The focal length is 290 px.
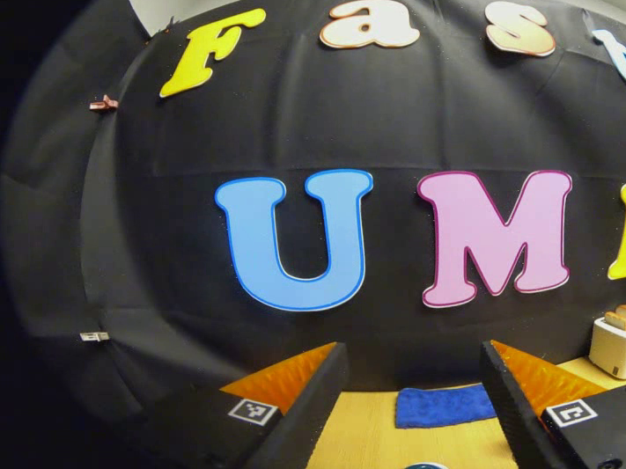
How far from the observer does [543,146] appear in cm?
40.1

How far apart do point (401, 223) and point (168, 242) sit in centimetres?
53.8

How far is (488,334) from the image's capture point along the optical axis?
1.643ft

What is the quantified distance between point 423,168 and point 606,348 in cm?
69.7

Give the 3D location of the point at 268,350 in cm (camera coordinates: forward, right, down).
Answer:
(64.3, -13.3, 32.2)

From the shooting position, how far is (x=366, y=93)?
1.630 ft

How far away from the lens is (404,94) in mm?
478

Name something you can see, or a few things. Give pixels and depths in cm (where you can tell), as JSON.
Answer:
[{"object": "wooden table", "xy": [364, 458]}, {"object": "blue cloth", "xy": [444, 406], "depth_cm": 50.1}, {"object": "white toaster", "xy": [624, 345], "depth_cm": 26.6}]

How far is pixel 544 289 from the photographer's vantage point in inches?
17.20

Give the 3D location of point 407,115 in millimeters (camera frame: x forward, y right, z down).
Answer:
(479, 171, -267)

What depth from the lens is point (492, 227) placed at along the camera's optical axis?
449mm

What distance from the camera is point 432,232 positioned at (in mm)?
487

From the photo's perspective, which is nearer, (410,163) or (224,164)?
(410,163)

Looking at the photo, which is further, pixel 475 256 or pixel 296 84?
pixel 296 84

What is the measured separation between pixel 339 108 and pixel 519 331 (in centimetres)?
69.5

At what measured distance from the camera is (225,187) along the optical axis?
1.819ft

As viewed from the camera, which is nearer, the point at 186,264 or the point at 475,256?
the point at 475,256

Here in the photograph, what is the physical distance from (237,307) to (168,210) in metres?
0.293
